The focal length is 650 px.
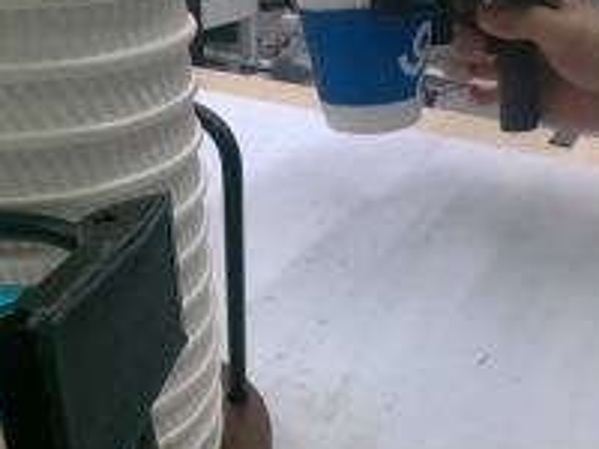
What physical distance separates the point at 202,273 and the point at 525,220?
0.279m

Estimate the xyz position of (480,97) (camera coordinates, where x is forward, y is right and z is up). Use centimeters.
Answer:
(39.1, 11.2, 7.8)

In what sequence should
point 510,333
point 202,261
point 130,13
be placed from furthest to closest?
1. point 510,333
2. point 202,261
3. point 130,13

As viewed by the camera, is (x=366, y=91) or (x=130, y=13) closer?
(x=130, y=13)

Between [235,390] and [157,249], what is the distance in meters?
0.173

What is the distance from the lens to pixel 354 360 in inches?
11.75

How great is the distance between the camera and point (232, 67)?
8.678 ft

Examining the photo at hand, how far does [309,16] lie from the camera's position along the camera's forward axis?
34.1 cm

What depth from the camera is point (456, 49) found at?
0.371 m

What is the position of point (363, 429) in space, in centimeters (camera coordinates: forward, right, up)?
(26.1, 2.6, -8.3)

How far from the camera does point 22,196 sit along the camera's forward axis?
0.153 metres

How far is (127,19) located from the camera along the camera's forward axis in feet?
0.481

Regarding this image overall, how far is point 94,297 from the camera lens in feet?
0.257

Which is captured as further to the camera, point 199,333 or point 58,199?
point 199,333

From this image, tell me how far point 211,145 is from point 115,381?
457mm

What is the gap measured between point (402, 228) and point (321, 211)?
56 mm

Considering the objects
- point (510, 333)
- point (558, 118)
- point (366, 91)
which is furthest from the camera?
point (558, 118)

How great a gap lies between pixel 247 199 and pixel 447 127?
0.222 meters

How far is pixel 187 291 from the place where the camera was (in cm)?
19.2

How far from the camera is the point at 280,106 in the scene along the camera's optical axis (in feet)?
2.013

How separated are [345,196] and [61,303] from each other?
15.00 inches

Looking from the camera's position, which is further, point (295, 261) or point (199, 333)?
point (295, 261)

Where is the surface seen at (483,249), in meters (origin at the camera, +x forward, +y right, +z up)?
(0.383, 0.111, -0.015)
